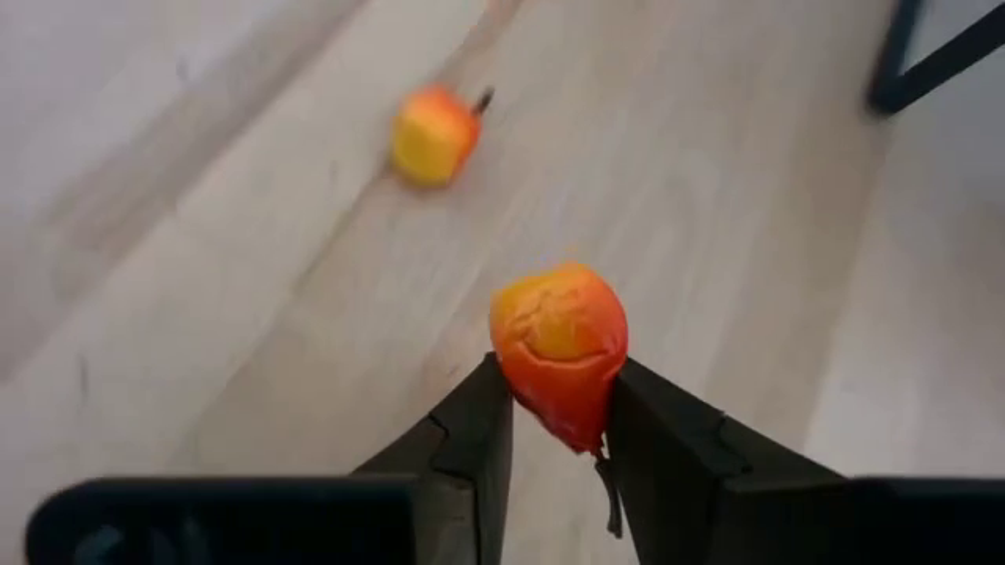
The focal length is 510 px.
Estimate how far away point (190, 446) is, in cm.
14.5
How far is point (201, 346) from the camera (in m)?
0.15
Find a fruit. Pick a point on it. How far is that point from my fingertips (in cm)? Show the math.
Where the fingertips would meet: pixel (554, 373), depth: about 10.9 cm
Fruit: pixel (556, 316), depth: about 9.4 cm
Ahead = object depth - fingertip depth = 9.4 - 10.9 = -1.5 cm
Right of the fingertips: about -0.1 cm
Down from the fingertips: about -1.3 cm
Total distance = sqrt(ahead^2 + right^2 + down^2) = sqrt((-1.5)^2 + (-0.1)^2 + (-1.3)^2) = 2.0 cm
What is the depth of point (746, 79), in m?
0.24
